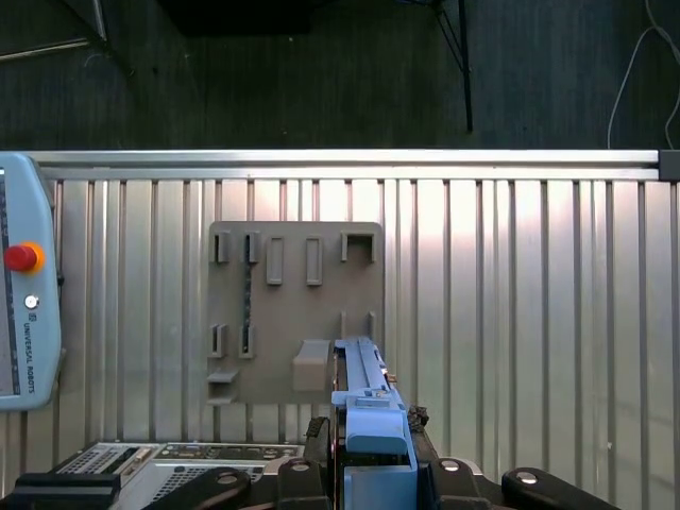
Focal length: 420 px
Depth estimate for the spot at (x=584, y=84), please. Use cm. Roughly 134.4 cm
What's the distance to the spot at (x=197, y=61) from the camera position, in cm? Roughly 134.1 cm
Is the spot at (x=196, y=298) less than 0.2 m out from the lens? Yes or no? No
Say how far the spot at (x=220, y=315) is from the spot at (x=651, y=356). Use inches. Roughly 20.5 in
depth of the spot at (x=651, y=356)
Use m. Roughly 0.502 m
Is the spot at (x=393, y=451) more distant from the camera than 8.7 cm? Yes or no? Yes
